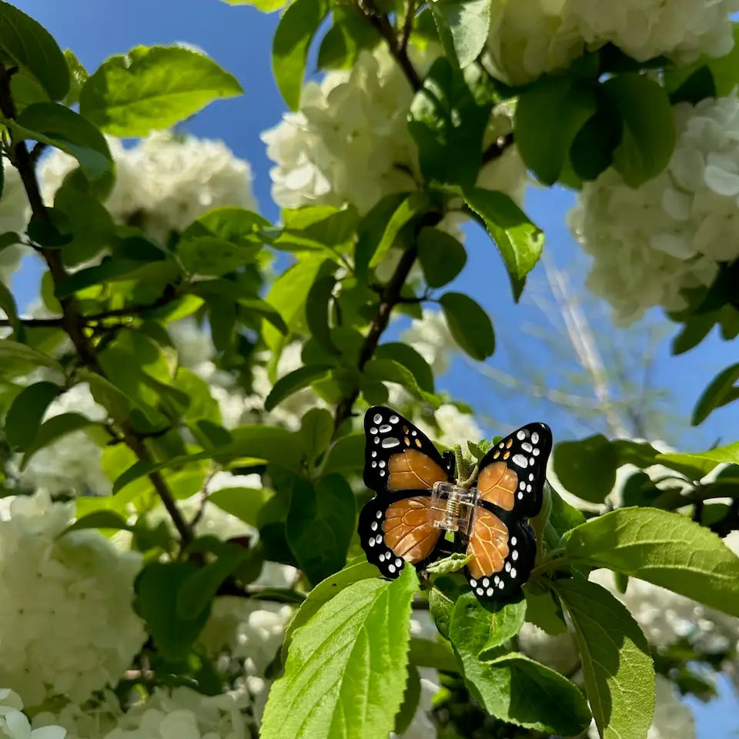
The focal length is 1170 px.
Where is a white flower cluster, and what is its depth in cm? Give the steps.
Pixel: (363, 139)
Edge pixels: (266, 144), (509, 130)
Apparent span = sqrt((509 - 266)**2 + (144 - 130)**2) = 243 px
Physical span ~ 10.7 cm
Depth = focal length * physical span / apparent span = 1170 * 10.7 / 243 = 51.5 cm
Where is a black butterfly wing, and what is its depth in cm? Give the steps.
Pixel: (508, 513)
Edge pixels: (489, 598), (526, 424)
Apparent span = sqrt((526 - 489)**2 + (598 - 424)**2) = 178 px
Physical span ~ 4.4 cm
Depth = focal length * physical span / apparent span = 1170 * 4.4 / 178 = 28.9 cm
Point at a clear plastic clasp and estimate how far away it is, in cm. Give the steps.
Pixel: (453, 506)
Edge pixels: (442, 482), (467, 536)
Apparent span = sqrt((467 - 442)**2 + (536 - 482)**2) = 60 px
Physical span ~ 1.5 cm
Depth = focal length * physical span / apparent span = 1170 * 1.5 / 60 = 29.2 cm
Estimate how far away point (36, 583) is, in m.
0.459
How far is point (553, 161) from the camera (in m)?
0.443
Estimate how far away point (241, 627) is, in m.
0.556
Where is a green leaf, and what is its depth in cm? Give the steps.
Pixel: (152, 89)
Edge pixels: (79, 105), (232, 75)
Apparent span = sqrt((232 - 79)**2 + (105 - 75)**2) = 156 px
Physical span ~ 6.2 cm
Depth = focal length * physical span / apparent span = 1170 * 6.2 / 156 = 46.5 cm
